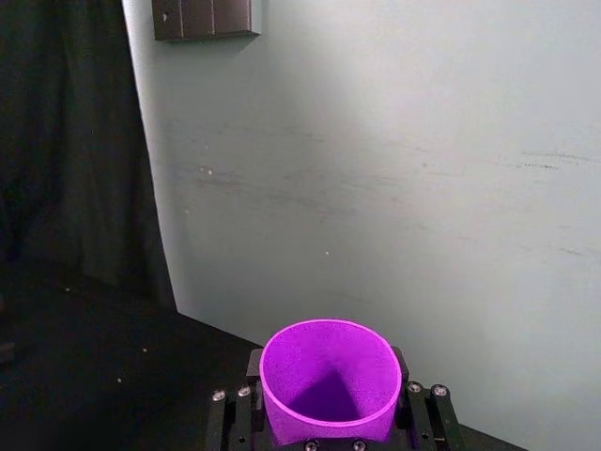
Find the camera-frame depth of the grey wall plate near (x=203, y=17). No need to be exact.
75 cm
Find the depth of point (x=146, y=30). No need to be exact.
87 cm
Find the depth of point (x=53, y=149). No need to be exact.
82 cm
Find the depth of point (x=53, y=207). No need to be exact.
86 cm
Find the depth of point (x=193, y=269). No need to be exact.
102 cm
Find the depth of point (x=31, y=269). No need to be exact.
77 cm
